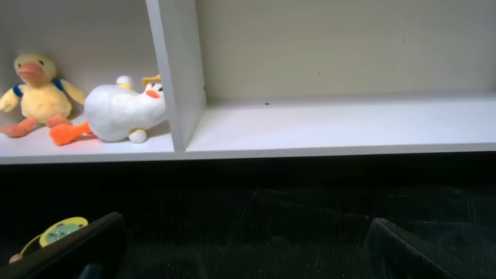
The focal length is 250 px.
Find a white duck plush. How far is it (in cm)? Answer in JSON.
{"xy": [122, 111], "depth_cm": 32.3}
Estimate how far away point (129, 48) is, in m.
0.40
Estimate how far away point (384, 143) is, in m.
0.31
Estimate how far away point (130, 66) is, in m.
0.41
